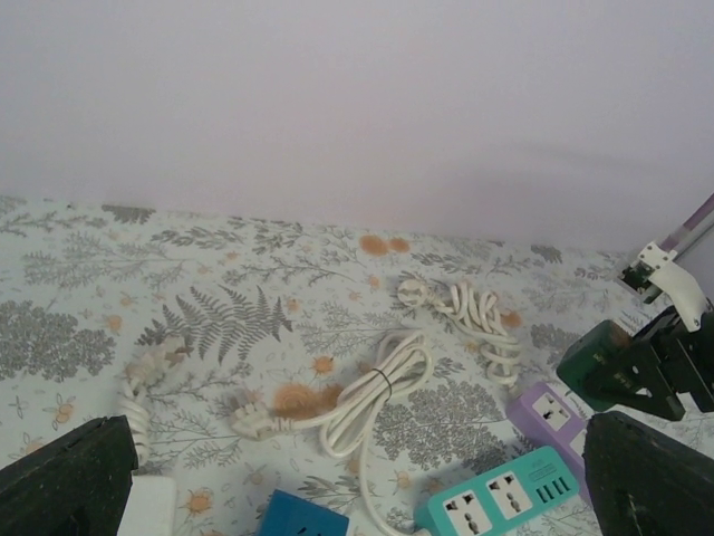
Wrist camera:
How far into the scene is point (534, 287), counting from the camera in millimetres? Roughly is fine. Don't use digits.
six hundred ninety-nine millimetres

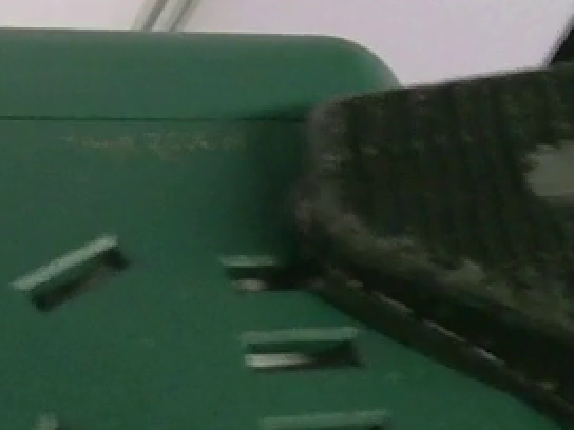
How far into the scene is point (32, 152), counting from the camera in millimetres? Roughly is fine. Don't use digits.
seventy-four millimetres

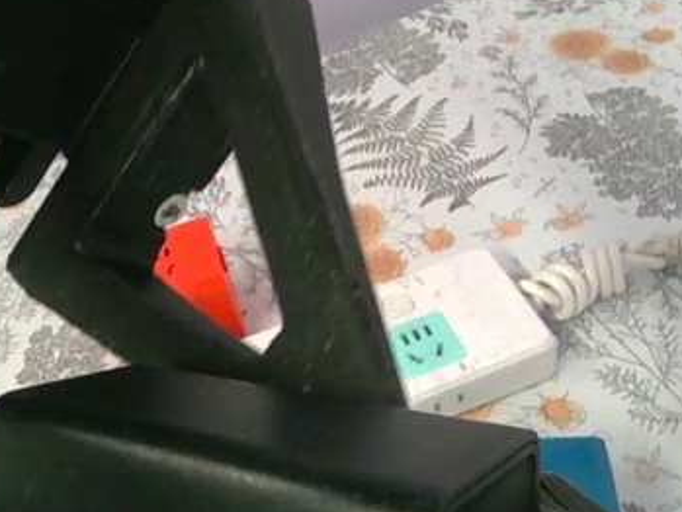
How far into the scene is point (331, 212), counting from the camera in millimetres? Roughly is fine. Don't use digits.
ninety-eight millimetres

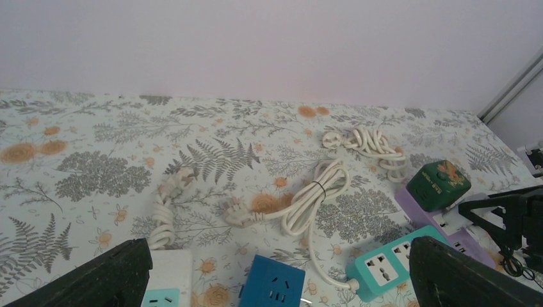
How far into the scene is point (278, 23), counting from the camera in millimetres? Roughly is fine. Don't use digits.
four hundred seventy-seven millimetres

